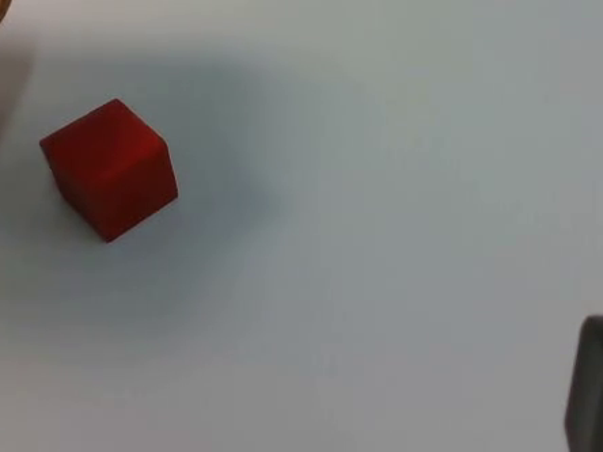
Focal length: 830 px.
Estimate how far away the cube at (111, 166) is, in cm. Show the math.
True span ≈ 6.7 cm
Endpoints: (82, 116), (143, 219)
Span in the image = √((143 - 82)² + (219 - 116)²) = 120 px
Depth = focal length × true span / span in the image = 830 × 6.7 / 120 = 46.3 cm
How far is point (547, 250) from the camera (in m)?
0.46
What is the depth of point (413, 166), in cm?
50.4
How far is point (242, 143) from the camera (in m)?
0.52
